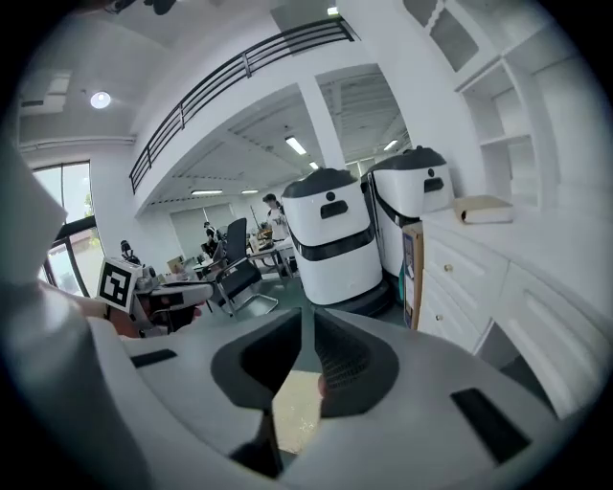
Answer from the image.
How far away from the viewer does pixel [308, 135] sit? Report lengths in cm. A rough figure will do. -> 330 cm.
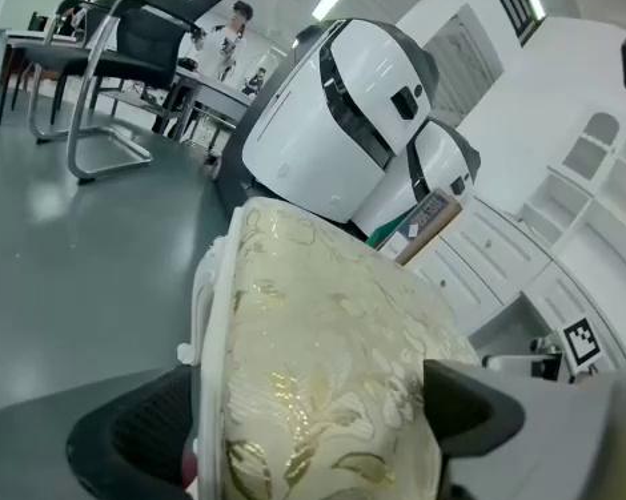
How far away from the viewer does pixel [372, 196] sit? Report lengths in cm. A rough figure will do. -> 119 cm.
